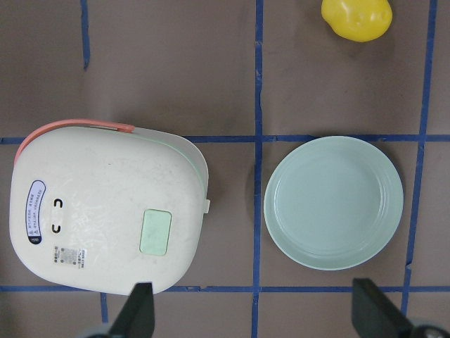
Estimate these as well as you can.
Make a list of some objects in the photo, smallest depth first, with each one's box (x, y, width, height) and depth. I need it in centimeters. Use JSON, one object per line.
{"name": "white rice cooker", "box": [10, 120, 200, 175], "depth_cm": 30.3}
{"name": "yellow bell pepper", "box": [321, 0, 71, 42], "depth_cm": 41.1}
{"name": "light green plate", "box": [264, 137, 140, 133], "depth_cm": 48.4}

